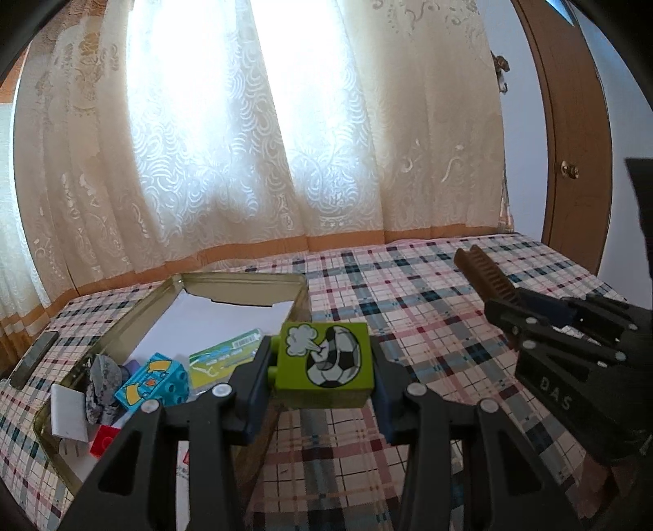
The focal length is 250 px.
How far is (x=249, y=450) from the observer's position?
0.394 ft

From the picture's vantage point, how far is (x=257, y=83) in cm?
28.7

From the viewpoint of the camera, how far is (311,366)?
0.09 m

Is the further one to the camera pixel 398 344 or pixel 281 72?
pixel 281 72

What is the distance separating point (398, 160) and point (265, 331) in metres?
0.36

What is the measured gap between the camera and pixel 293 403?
0.10 meters

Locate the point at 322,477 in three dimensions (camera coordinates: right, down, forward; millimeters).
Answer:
(2, 126, 122)

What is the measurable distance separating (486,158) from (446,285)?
0.32 meters

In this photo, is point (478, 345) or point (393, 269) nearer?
point (478, 345)

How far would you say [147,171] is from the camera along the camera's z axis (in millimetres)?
321

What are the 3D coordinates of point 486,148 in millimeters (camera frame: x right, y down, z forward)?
(346, -271, 377)

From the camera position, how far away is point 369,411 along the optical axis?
0.17 metres

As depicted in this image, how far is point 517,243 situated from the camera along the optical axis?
422 millimetres

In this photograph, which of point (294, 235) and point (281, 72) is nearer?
point (281, 72)

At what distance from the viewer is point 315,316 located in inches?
11.42

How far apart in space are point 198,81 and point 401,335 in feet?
1.60

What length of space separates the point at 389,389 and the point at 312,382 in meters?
0.03

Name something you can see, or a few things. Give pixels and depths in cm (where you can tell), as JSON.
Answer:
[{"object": "green packet", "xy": [220, 360], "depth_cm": 18.7}, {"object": "comb", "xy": [486, 278], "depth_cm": 15.3}, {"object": "blue block", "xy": [153, 386], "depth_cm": 15.4}, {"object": "phone", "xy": [35, 358]}, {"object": "door", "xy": [571, 143]}, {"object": "white charger", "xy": [67, 413]}]
